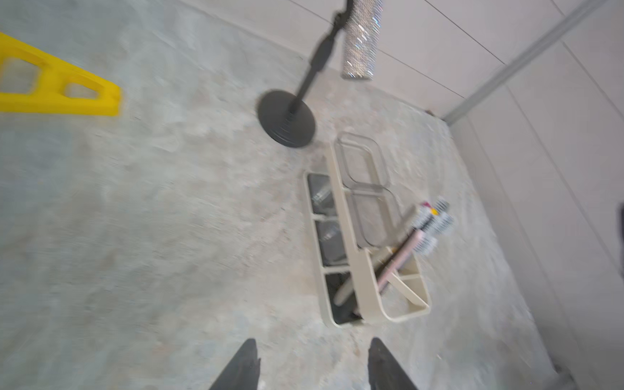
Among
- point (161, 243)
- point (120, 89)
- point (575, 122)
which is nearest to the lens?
point (161, 243)

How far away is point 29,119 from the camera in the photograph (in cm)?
25.8

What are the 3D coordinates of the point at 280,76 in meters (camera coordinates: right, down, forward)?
(-0.063, -0.217, 0.487)

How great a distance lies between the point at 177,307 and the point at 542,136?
870 millimetres

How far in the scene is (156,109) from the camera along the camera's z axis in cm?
33.1

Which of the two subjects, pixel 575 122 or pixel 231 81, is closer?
pixel 231 81

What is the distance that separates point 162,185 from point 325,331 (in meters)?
0.264

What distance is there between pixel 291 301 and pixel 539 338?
0.625 m

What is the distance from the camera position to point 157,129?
31.8cm

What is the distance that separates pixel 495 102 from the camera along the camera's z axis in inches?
28.76

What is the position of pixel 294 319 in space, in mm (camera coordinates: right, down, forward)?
(-22, 146, 291)

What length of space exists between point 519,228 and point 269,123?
71.1 centimetres

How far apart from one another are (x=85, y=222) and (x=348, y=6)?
13.74 inches

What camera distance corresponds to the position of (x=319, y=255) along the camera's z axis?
33.7 centimetres

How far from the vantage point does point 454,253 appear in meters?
0.512

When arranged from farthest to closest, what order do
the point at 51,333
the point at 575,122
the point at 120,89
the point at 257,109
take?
the point at 575,122 > the point at 257,109 > the point at 120,89 > the point at 51,333

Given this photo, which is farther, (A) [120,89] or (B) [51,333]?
(A) [120,89]

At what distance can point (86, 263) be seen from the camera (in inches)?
8.91

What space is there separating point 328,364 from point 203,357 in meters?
0.146

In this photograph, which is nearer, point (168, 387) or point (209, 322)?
point (168, 387)

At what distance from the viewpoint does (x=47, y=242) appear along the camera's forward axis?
8.65 inches

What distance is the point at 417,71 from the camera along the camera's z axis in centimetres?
67.6

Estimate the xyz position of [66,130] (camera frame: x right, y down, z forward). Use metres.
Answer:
(-0.268, -0.066, 0.269)
